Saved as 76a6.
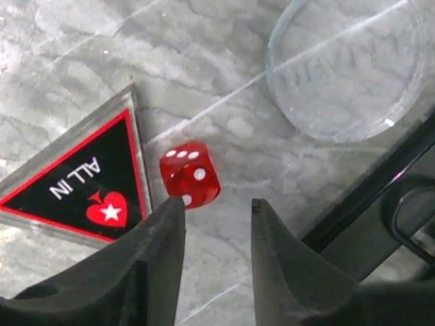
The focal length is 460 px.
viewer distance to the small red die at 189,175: 16.5 cm
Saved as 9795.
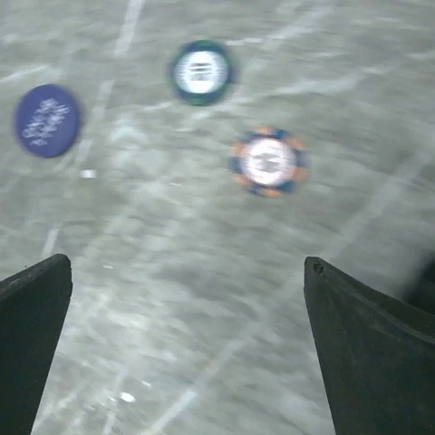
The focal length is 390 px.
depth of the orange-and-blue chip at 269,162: 22.9 cm
